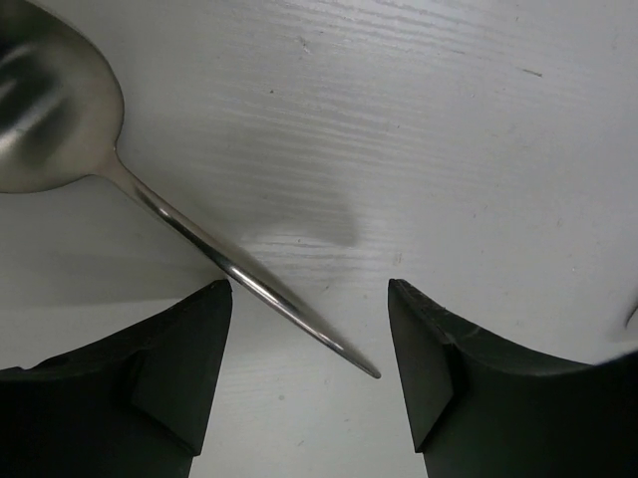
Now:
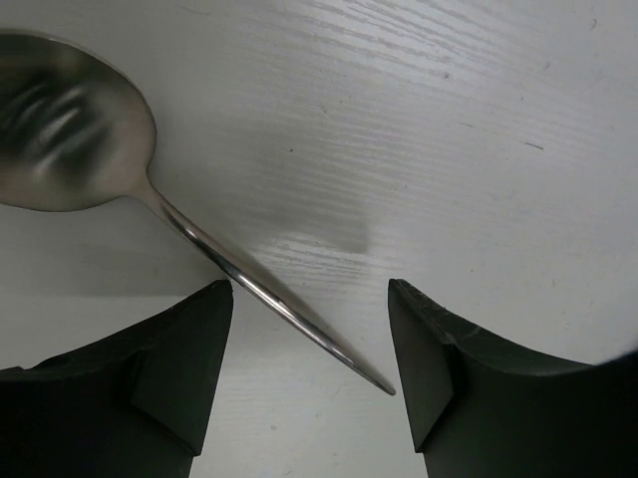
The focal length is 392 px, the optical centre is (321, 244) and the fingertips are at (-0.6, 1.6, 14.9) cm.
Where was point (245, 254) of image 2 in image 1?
[235, 246]
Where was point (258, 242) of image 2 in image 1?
[247, 234]
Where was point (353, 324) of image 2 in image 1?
[349, 318]
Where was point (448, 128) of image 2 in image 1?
[438, 60]
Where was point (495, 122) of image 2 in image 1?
[490, 48]
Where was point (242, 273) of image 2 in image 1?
[234, 265]
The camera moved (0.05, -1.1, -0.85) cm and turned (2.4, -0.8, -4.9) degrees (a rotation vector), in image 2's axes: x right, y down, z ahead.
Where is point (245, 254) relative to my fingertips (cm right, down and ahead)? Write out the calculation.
In image 1: (235, 246)
Lens distortion: small
With the camera's turn undone = (235, 246) rotated by (-2.4, 0.8, 4.9) degrees = (240, 255)
Disparity in x = 240 − 245 = -5 px, too small to triangulate
Depth by eye ≈ 14.6 cm
Right of the camera = (x − centre x) × depth ÷ focal length = (245 − 321) × 14.6 ÷ 392 = -2.8 cm
Down from the camera = (y − centre y) × depth ÷ focal length = (254 − 244) × 14.6 ÷ 392 = 0.4 cm
Offset = (right, down, depth) − fingertips = (-2.8, 0.4, 14.6) − (-0.6, 1.6, 14.9) = (-2.2, -1.2, -0.3) cm
Would closing now pinch that exact spot? maybe
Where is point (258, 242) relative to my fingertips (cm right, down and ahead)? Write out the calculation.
In image 1: (247, 234)
Lens distortion: small
With the camera's turn undone = (247, 234) rotated by (-2.4, 0.8, 4.9) degrees = (253, 244)
Disparity in x = 253 − 258 = -5 px, too small to triangulate
Depth by eye ≈ 14.5 cm
Right of the camera = (x − centre x) × depth ÷ focal length = (258 − 321) × 14.5 ÷ 392 = -2.3 cm
Down from the camera = (y − centre y) × depth ÷ focal length = (242 − 244) × 14.5 ÷ 392 = -0.1 cm
Offset = (right, down, depth) − fingertips = (-2.3, -0.1, 14.5) − (-0.6, 1.6, 14.9) = (-1.7, -1.7, -0.4) cm
Would closing now pinch that exact spot? maybe
